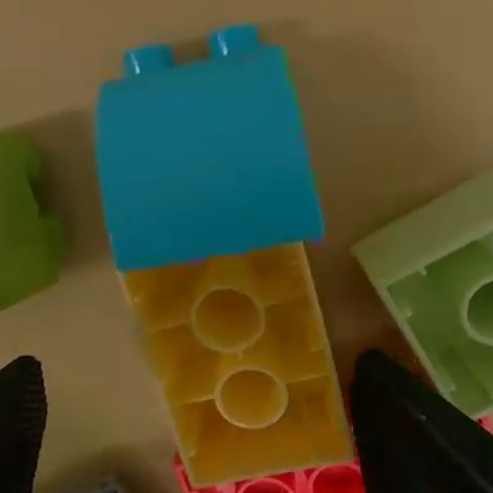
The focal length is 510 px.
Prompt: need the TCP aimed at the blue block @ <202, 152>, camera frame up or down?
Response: Up.

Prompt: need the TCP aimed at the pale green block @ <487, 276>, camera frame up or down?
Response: Up.

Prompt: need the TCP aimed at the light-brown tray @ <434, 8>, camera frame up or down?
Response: Up.

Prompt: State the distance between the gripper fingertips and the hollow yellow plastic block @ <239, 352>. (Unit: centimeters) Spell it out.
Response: One centimetre.

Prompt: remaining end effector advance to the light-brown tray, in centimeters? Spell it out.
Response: Four centimetres.

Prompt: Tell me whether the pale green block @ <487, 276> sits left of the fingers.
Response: Nope.

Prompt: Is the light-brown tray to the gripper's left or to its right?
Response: Right.

